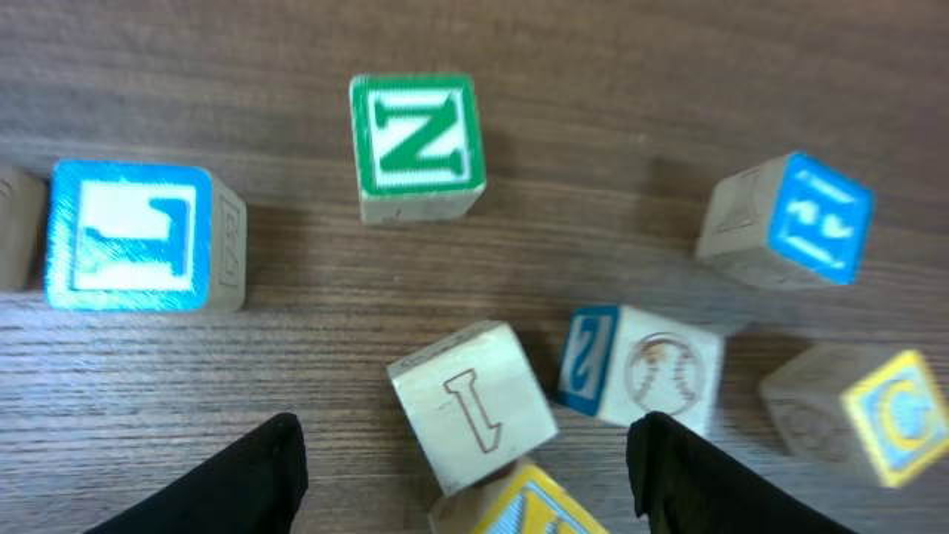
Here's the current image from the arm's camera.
Consider the yellow-trimmed cube @ (859, 416). Is the baseball cube @ (639, 364) to its right or its left in the image?
Answer:
left
To get to the tilted blue-faced cube @ (785, 220) in this view, which way must the baseball cube @ (639, 364) slide, left or right?
Answer:
right
Quick question: up or down in the image to get the gripper away from the tilted blue-faced cube @ (785, 220)?
Answer:
down
Judging by the image, which way, down or up, should the yellow-trimmed cube @ (859, 416) go to reach the tilted blue-faced cube @ (785, 220)?
Answer:
up
